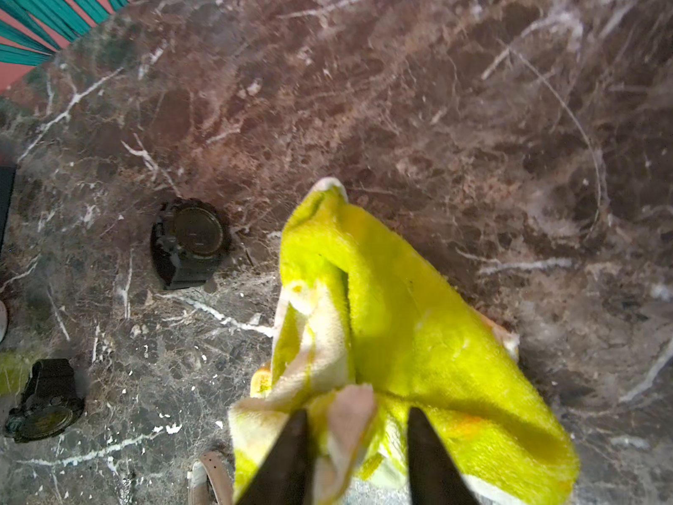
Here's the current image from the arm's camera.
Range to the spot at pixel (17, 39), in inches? 18.0 inches
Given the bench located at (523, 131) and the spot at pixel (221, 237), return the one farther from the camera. the spot at pixel (221, 237)
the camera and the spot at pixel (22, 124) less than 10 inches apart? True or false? false
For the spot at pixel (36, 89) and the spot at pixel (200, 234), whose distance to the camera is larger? the spot at pixel (36, 89)
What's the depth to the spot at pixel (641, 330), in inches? 5.3 inches
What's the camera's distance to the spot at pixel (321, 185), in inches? 7.1 inches
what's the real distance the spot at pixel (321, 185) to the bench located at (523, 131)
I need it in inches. 5.0 inches
